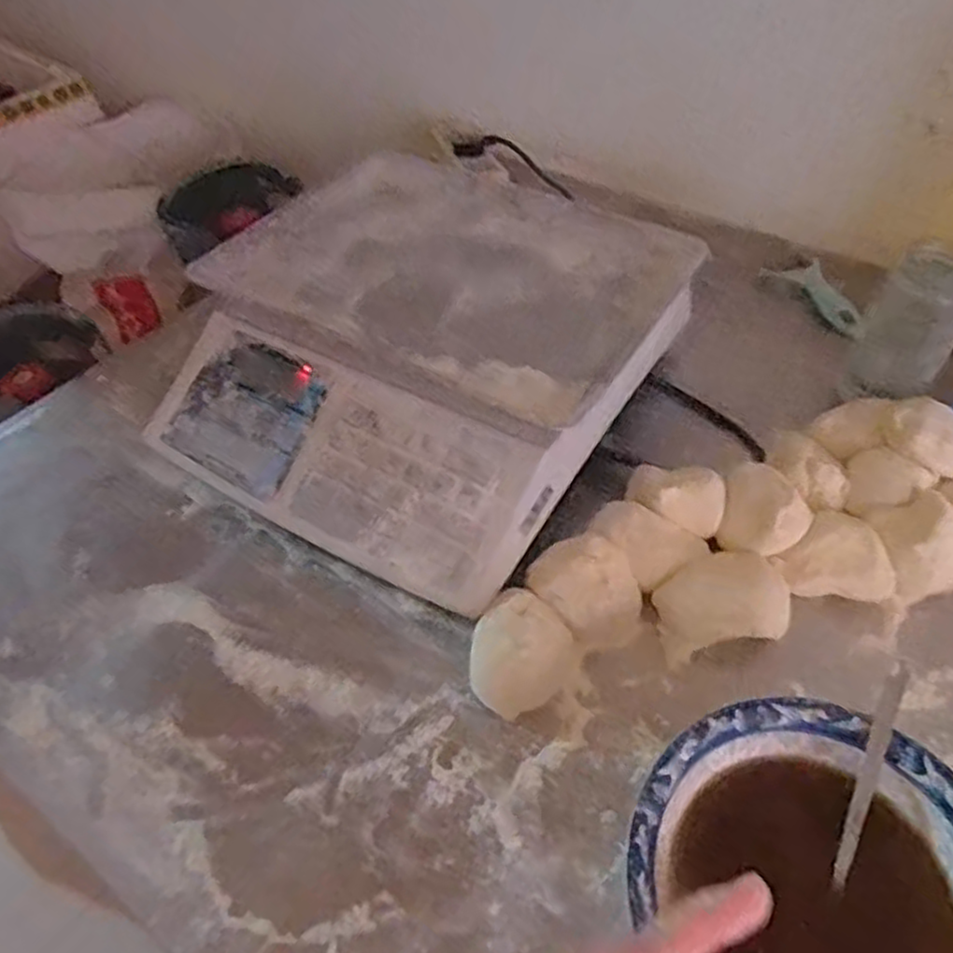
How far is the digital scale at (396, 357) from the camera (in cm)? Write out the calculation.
Endpoints: (197, 257), (592, 453)
Actual size ≈ 35.3 cm
Apparent size = √((592 - 197)² + (453 - 257)²) = 441 px
Focal length ≈ 730 px
Depth = focal length · actual size / apparent size = 730 · 35.3 / 441 = 58.4 cm
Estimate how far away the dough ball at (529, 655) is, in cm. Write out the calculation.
Endpoints: (559, 616), (477, 698)
Actual size ≈ 7.1 cm
Apparent size = √((559 - 477)² + (698 - 616)²) = 116 px
Depth = focal length · actual size / apparent size = 730 · 7.1 / 116 = 44.7 cm
